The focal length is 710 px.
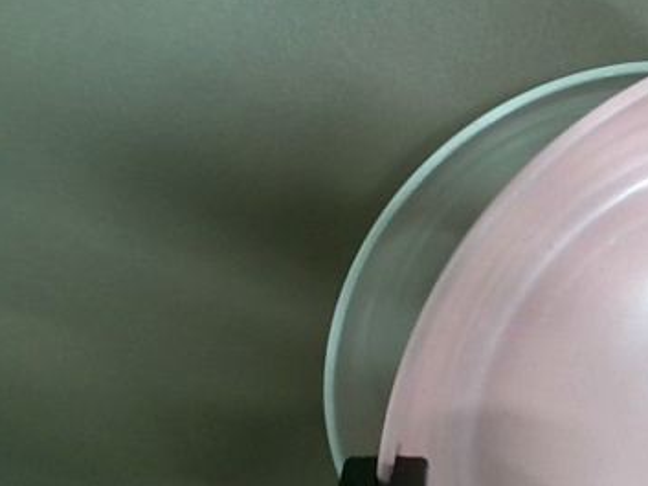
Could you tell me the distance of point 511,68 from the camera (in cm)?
21.2

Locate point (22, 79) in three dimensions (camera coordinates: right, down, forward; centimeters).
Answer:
(-8.3, -4.6, 21.1)

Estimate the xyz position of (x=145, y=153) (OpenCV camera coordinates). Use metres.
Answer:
(-0.051, -0.026, 0.217)

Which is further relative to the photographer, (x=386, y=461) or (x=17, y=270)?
(x=17, y=270)

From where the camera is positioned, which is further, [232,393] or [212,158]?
[232,393]

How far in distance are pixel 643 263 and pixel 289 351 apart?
0.380ft

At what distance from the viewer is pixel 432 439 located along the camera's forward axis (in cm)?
17.7

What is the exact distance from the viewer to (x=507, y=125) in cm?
21.2

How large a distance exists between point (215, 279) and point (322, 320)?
3.6cm

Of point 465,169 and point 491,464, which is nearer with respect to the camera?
point 491,464

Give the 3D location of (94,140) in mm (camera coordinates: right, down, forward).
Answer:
(-65, -30, 216)

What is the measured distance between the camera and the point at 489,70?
0.213 meters

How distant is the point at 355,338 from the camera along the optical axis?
0.219m

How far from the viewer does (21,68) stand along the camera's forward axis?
0.210m

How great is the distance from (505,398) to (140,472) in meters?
0.130

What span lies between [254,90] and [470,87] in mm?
65

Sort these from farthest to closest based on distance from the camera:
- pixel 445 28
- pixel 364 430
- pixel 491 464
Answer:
pixel 364 430, pixel 445 28, pixel 491 464

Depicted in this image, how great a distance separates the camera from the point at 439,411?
176mm

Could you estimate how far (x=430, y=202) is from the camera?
0.212 meters

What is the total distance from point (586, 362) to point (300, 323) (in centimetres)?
9.3

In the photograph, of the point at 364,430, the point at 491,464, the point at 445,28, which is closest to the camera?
the point at 491,464

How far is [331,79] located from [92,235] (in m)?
0.085

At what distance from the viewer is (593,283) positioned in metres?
0.174
